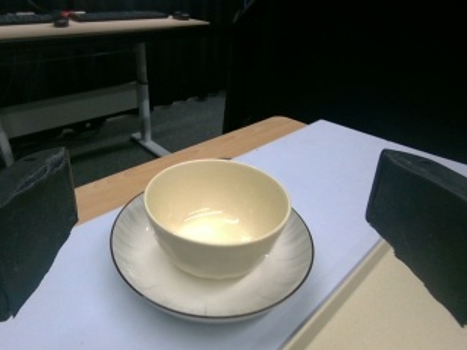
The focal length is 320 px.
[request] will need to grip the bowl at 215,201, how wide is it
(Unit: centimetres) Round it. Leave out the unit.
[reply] 12
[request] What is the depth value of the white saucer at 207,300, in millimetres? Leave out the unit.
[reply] 256
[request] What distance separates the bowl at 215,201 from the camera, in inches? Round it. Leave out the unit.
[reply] 13
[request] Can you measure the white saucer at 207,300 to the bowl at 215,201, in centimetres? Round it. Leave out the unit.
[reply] 10
